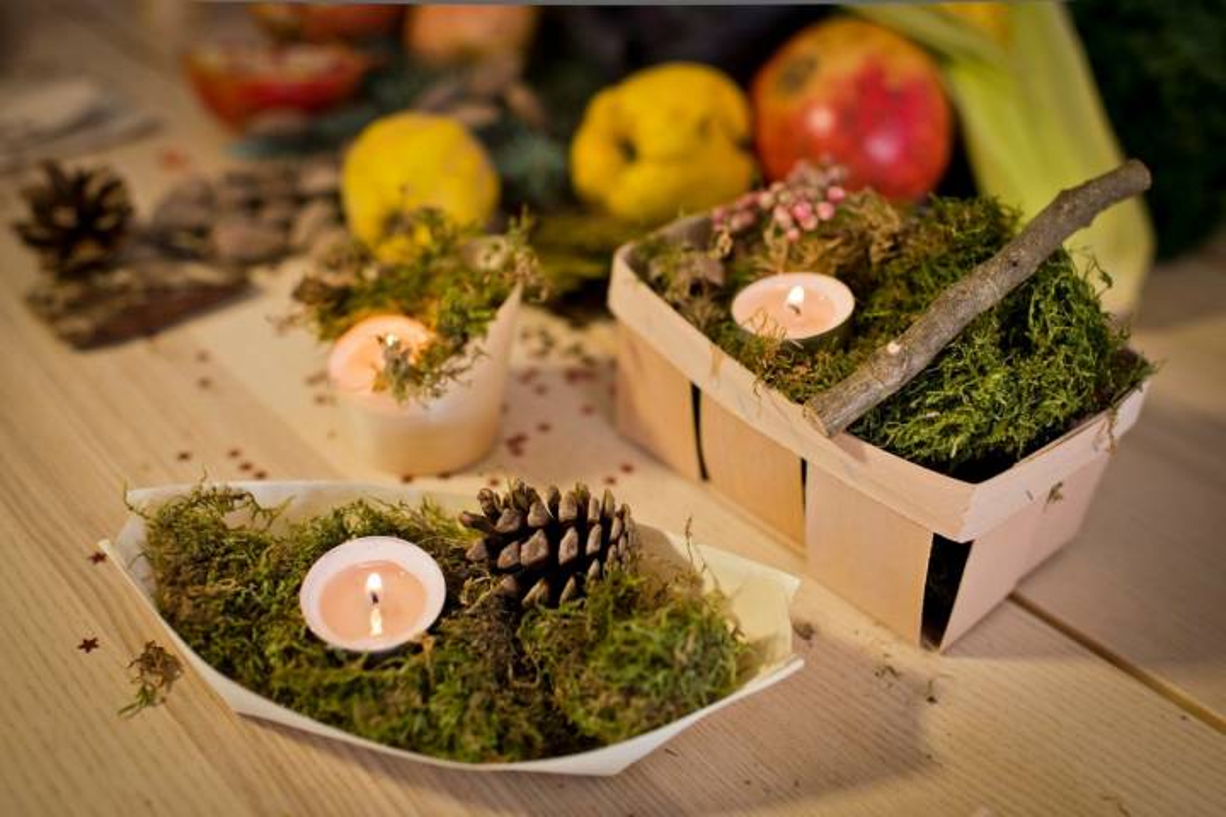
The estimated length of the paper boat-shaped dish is 19.1 cm.
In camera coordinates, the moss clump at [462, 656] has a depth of 48.1 cm.
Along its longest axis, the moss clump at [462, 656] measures 15.8 cm.
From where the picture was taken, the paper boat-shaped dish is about 47.2 cm away.
